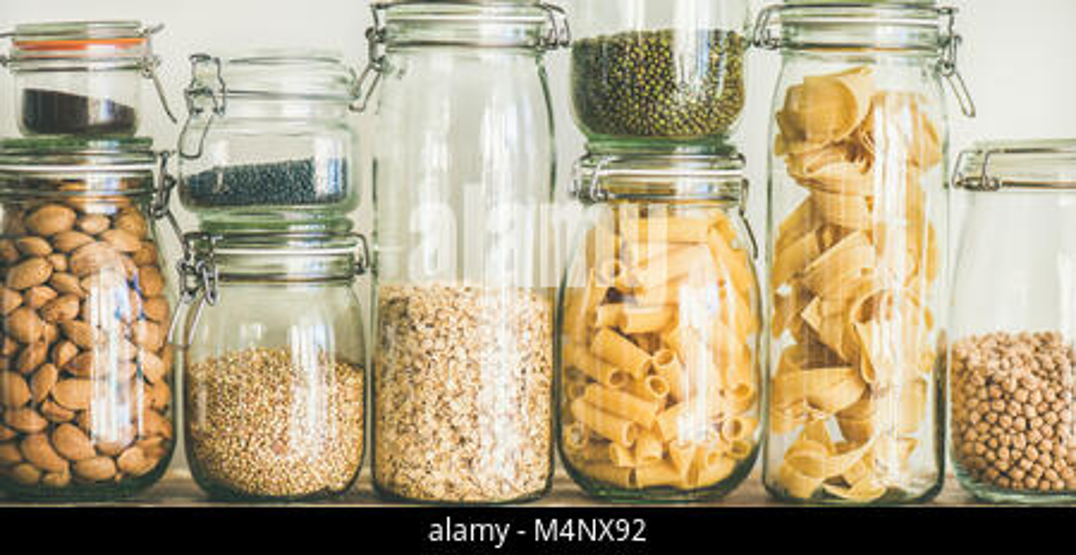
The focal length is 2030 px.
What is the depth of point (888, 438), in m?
1.034
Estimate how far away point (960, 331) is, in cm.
107.5
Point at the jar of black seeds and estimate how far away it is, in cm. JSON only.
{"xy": [269, 142], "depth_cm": 104.9}
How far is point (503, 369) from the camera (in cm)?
102.6
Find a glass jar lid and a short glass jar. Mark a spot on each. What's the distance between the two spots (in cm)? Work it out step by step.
Glass jar lid: at (661, 178), depth ~ 103.8 cm
Short glass jar: at (661, 331), depth ~ 102.0 cm
Difference across the image ~ 7.8 cm
Depth difference = 103.8 - 102.0 = 1.8 cm
Straight-line distance = sqrt(difference across the image**2 + depth difference**2) = sqrt(7.8**2 + 1.8**2) = 8.0 cm
